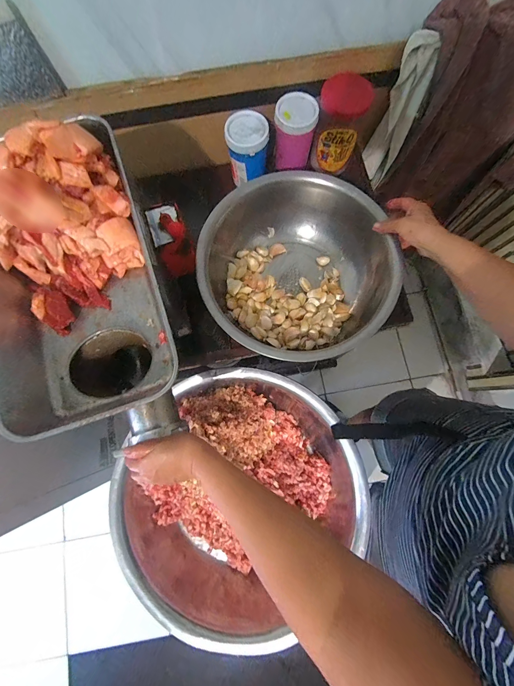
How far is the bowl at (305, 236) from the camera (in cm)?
59.7
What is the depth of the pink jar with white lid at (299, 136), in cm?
63.5
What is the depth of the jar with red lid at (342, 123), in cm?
63.1
